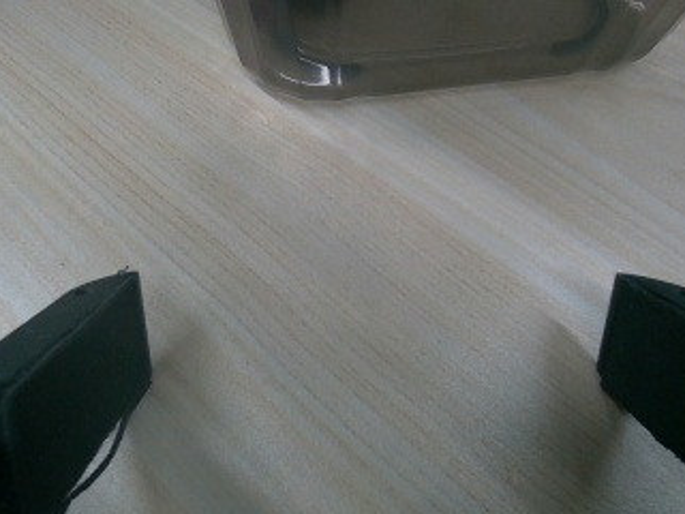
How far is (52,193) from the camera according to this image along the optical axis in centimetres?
11.6

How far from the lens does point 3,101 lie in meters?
0.13

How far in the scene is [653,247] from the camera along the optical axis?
4.43 inches

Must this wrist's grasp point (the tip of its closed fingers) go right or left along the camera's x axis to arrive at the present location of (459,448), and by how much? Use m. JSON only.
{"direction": "right", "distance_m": 0.017}

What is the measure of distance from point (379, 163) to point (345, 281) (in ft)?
0.11

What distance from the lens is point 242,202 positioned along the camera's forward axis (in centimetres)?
11.6

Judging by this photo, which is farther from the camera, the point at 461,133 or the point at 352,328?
the point at 461,133

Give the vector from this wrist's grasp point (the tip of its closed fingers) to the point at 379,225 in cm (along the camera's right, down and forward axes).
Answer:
(0.3, -1.4, 0.1)

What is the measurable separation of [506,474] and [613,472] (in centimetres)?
2.1

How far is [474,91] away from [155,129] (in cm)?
9.1

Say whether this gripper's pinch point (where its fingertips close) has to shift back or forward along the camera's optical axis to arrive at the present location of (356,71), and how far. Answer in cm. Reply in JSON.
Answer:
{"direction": "forward", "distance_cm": 2.2}

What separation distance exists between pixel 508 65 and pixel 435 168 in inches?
1.74

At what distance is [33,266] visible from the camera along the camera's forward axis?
107 mm

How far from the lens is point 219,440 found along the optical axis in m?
0.09

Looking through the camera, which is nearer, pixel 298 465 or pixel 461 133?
pixel 298 465

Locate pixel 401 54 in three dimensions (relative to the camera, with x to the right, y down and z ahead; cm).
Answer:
(1.8, -6.0, 13.9)

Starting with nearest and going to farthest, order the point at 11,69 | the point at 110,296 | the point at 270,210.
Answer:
the point at 110,296 < the point at 270,210 < the point at 11,69

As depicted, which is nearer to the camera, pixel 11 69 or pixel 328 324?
pixel 328 324

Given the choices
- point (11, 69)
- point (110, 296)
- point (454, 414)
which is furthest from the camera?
point (11, 69)

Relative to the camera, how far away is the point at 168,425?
0.09m

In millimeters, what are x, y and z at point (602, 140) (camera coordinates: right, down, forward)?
(70, -32, 127)

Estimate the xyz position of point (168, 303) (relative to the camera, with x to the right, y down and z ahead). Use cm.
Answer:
(-3.9, 1.0, 10.4)

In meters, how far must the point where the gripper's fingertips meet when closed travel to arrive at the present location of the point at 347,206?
0.02

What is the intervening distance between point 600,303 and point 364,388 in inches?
2.24

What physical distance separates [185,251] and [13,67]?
0.09 m

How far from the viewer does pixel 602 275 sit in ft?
0.36

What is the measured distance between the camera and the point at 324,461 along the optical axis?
0.09 meters
